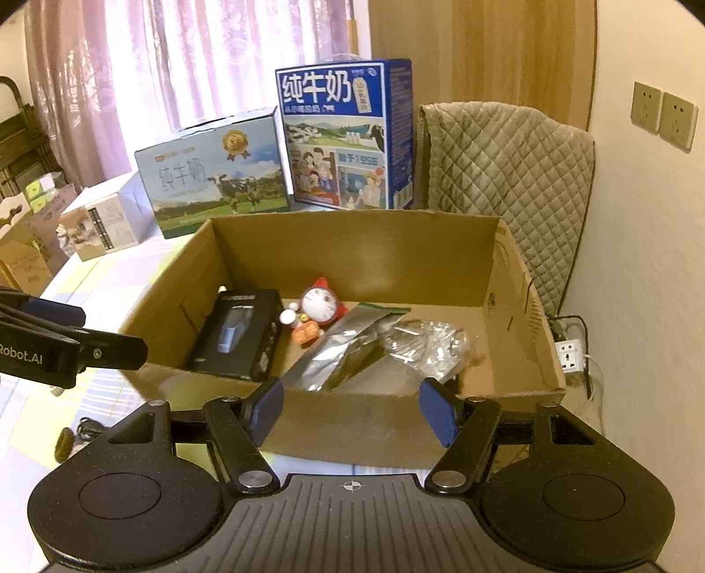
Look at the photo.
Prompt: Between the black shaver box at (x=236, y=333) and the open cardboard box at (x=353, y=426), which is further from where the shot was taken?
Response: I'd go with the black shaver box.

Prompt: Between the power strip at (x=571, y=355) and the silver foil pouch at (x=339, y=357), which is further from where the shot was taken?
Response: I'd go with the power strip.

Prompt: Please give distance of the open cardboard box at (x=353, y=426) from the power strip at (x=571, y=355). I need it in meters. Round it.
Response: It comes to 0.61 meters.

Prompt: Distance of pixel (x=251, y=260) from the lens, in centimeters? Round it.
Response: It's about 39 centimeters away.

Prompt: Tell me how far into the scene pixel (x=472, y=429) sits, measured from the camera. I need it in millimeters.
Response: Maybe 75 millimeters.

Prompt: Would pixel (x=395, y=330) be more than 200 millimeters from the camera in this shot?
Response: yep

